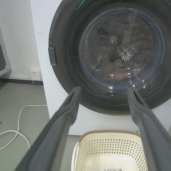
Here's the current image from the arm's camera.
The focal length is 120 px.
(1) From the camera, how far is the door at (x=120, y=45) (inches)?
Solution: Depth: 16.8 in.
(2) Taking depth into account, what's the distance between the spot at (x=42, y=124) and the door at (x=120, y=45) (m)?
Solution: Straight line: 0.656 m.
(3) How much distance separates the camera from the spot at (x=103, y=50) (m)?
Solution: It's about 0.448 m away.
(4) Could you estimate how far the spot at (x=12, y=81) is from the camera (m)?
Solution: Depth: 1.268 m.
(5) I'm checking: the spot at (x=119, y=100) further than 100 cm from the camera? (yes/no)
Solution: no
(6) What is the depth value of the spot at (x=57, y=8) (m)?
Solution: Estimated at 0.353 m.
